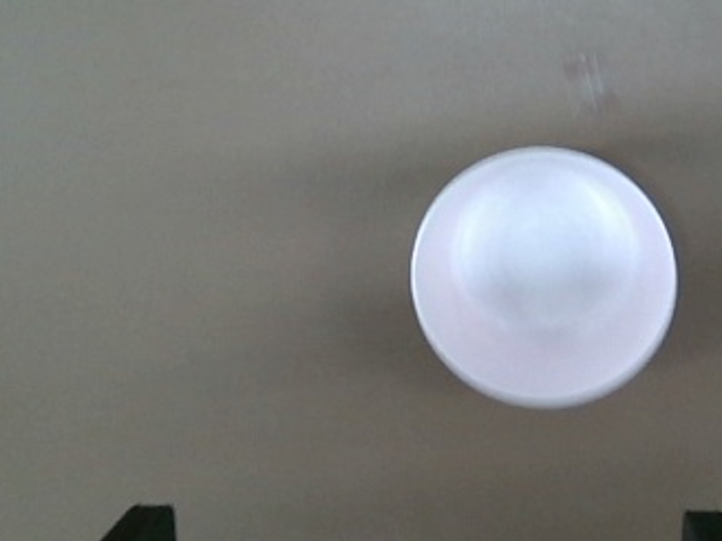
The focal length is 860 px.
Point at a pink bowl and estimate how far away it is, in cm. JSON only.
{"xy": [546, 277], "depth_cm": 42.8}
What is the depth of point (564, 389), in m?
0.421
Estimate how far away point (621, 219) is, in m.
0.417
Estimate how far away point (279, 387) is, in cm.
45.4
